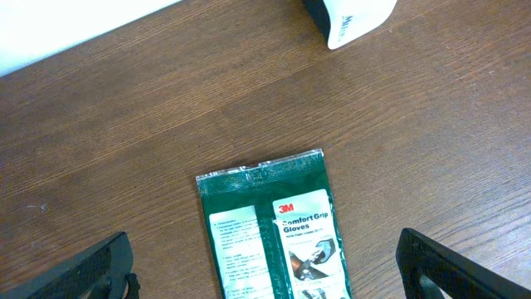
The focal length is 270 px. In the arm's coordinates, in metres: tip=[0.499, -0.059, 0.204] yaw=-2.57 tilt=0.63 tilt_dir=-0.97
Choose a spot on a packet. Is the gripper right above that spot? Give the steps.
Packet: pixel (268, 200)
Where the gripper would land: (268, 213)
Offset right in the image ≈ -0.001 m
Offset up in the image ≈ 0.014 m
Image right, in the arm's axes = (cos(yaw), sin(yaw)) = (cos(-2.57), sin(-2.57)) = (-0.841, -0.541)
Image up, in the arm's axes = (-sin(yaw), cos(yaw)) = (0.541, -0.841)
Move = offset right × image right + offset up × image up = -0.001 × (-0.841, -0.541) + 0.014 × (0.541, -0.841) = (0.008, -0.011) m
Target = tip + move = (0.499, -0.059) + (0.008, -0.011) = (0.507, -0.070) m
Length of the move = √(0.008² + (-0.011)²) = 0.014 m
Lined up (within 0.02 m)? 0.014 < 0.02, so yes
